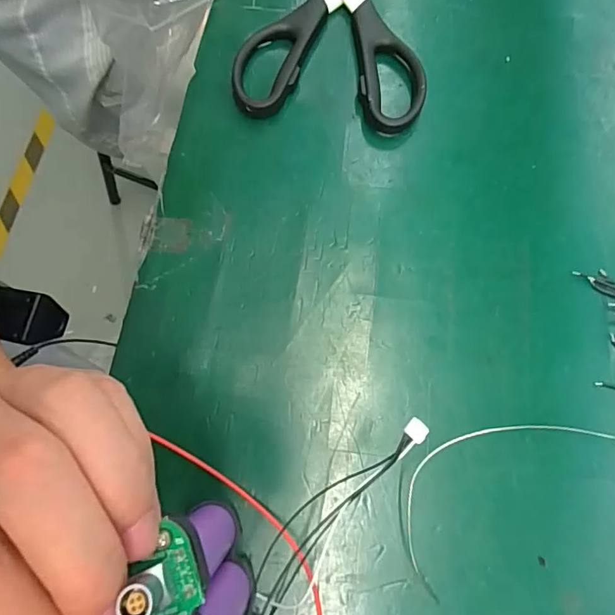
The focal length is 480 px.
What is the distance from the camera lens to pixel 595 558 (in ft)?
0.717

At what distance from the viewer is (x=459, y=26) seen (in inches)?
11.36

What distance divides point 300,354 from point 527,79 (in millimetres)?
221

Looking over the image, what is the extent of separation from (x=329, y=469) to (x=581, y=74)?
10.91 inches

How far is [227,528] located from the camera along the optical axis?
0.212 meters

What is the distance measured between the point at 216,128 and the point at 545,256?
197mm

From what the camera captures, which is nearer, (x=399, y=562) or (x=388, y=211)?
(x=399, y=562)

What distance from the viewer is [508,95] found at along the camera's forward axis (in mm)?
280

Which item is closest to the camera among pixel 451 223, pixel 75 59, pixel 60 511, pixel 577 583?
pixel 60 511

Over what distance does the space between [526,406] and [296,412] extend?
109 millimetres

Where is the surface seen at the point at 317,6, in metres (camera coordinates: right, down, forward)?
(0.006, -0.191, 0.282)

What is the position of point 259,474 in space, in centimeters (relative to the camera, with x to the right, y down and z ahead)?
(-2.1, 7.3, 22.5)

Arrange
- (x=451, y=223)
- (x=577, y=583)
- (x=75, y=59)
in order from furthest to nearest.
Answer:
(x=75, y=59) > (x=451, y=223) > (x=577, y=583)

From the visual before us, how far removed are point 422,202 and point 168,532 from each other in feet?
0.639

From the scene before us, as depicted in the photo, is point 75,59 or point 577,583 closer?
point 577,583

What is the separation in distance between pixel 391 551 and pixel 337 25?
0.294 metres

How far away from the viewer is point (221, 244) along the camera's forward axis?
0.816ft

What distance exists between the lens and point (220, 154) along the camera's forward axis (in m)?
0.264

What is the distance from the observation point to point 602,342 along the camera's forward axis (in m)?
0.239

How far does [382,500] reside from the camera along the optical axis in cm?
22.2

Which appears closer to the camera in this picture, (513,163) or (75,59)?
(513,163)

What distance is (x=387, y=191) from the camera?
10.23 inches

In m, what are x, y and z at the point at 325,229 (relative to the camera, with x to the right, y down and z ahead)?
(0.010, -0.043, 0.254)
